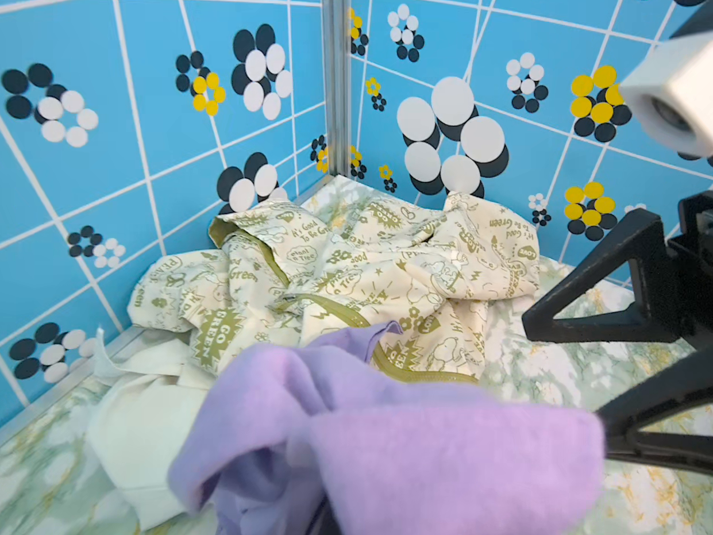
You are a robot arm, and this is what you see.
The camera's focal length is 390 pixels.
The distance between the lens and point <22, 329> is 0.451m.
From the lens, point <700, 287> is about 0.179m away.
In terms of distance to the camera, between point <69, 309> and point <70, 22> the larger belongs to point <69, 309>.
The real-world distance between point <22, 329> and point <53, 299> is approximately 0.040m.
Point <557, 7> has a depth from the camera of 0.504m.
